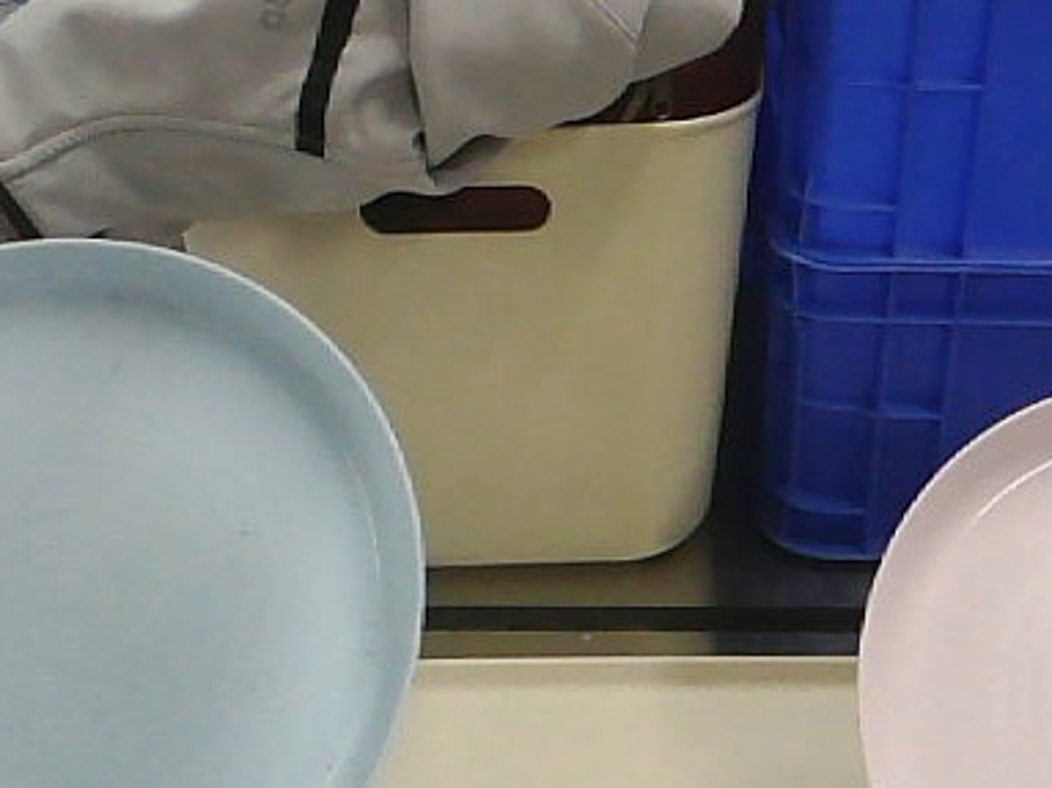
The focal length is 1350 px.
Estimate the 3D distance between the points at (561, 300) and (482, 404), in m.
0.06
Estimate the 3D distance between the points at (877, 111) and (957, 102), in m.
0.03
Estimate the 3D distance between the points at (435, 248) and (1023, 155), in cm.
24.6
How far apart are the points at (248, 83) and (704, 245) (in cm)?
21.5
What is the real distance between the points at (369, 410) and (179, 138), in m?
0.14
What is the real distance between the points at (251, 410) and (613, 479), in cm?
27.4
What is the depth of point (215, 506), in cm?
35.6
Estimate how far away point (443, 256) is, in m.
0.56
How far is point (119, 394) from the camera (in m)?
0.36
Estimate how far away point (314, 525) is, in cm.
35.8
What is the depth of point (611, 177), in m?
0.55
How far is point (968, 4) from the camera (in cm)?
53.4
